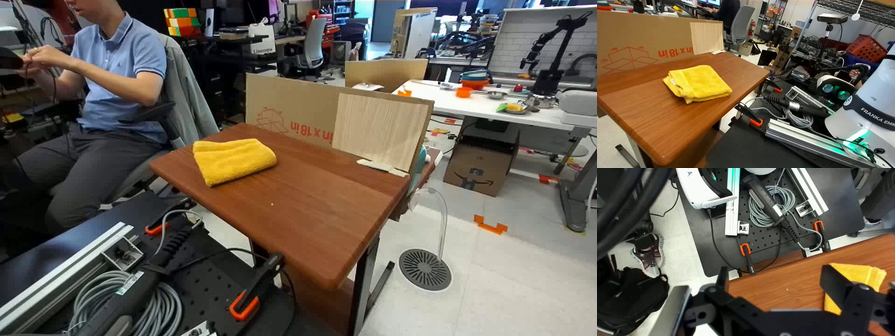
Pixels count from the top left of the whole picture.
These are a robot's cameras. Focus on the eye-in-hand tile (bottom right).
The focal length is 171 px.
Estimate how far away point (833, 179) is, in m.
0.585
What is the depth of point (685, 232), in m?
1.359
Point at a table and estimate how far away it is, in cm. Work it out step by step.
Location: (764, 294)
Opposite edges: (809, 257), (823, 303)
Apparent size = √((823 - 809)² + (303 - 257)²) = 48 px
True size ≈ 16.3 cm
Distance from the camera = focal length · true size / apparent size = 171 · 16.3 / 48 = 58.1 cm
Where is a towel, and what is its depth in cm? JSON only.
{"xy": [860, 274], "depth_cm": 52.0}
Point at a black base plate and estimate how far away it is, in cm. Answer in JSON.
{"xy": [699, 245], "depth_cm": 58.9}
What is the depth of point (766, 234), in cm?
58.9
